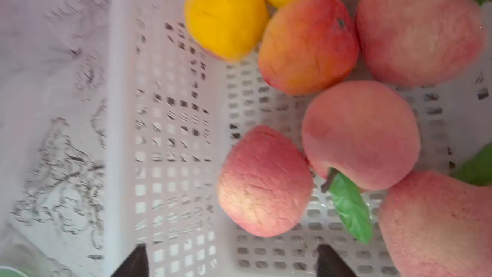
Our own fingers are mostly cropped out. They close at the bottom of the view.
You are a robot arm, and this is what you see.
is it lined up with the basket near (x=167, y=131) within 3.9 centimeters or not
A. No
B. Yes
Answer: A
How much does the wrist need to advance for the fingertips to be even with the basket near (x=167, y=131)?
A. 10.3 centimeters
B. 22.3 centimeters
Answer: A
